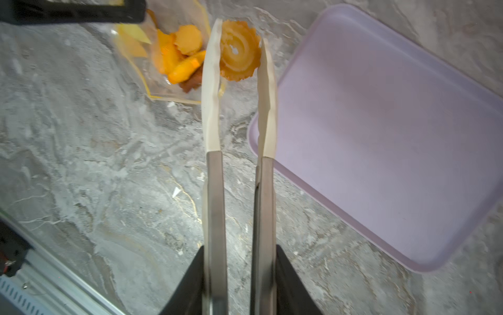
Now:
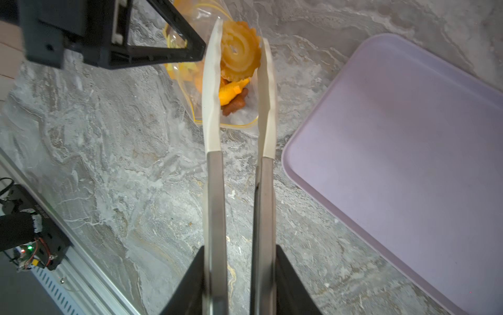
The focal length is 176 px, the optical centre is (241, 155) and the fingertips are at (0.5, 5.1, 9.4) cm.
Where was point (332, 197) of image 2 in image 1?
[299, 172]
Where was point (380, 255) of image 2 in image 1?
[341, 220]
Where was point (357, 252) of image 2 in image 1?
[321, 220]
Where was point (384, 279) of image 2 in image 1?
[345, 241]
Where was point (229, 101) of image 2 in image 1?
[188, 76]
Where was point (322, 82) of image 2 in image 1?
[284, 56]
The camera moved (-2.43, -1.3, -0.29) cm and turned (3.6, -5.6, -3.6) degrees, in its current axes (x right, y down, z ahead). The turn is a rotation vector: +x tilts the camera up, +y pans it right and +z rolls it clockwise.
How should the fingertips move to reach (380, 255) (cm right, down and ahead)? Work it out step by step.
Match in image 1: (341, 220)
Lens distortion: small
With the camera's turn undone = (341, 220) rotated by (-3.6, 5.6, 3.6) degrees = (363, 245)
Shift in x = 363 - 380 = -17 px
Pixels from centre = 363 - 241 = 122 px
Depth = (focal length * move right - pixels from centre * move ahead) / shift = (176 * (-2.43) - 122 * (-0.29)) / (-17) = (-427.68 - (-35.38)) / (-17) = -392.3 / (-17) = 23.1 cm
Right of the camera ~ 18.3 cm
Down from the camera ~ 12.2 cm
Offset = (right, down, depth) - fingertips = (18.3, 12.2, 23.1) - (0.5, 5.1, 9.4) = (17.8, 7.1, 13.7) cm
Between the fingers? no
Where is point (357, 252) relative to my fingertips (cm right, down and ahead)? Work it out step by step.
Match in image 1: (321, 220)
Lens distortion: small
With the camera's turn undone = (321, 220) rotated by (-3.6, 5.6, 3.6) degrees = (340, 243)
Shift in x = 340 - 357 = -17 px
Pixels from centre = 340 - 241 = 99 px
Depth = (focal length * move right - pixels from centre * move ahead) / shift = (176 * (-2.43) - 99 * (-0.29)) / (-17) = (-427.68 - (-28.71)) / (-17) = -398.97 / (-17) = 23.5 cm
Right of the camera ~ 15.6 cm
Down from the camera ~ 12.2 cm
Offset = (right, down, depth) - fingertips = (15.6, 12.2, 23.5) - (0.5, 5.1, 9.4) = (15.1, 7.1, 14.1) cm
Between the fingers? no
